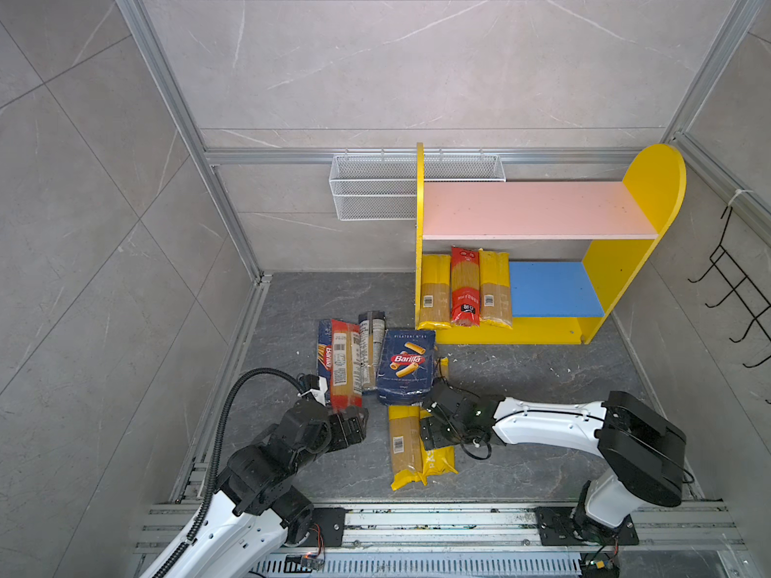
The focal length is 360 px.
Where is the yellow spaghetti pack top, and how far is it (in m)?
(435, 271), 0.997 m
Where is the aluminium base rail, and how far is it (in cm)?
(325, 539), 73.3 cm
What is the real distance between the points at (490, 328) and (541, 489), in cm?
37.8
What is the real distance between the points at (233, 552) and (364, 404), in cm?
41.7
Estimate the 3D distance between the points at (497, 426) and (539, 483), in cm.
34.1
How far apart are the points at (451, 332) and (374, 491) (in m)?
0.465
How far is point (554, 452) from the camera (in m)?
0.853
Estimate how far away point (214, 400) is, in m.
0.987
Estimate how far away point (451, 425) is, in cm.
66.6
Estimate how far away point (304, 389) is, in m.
0.650
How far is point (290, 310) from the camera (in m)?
1.130
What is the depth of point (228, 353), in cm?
108.7
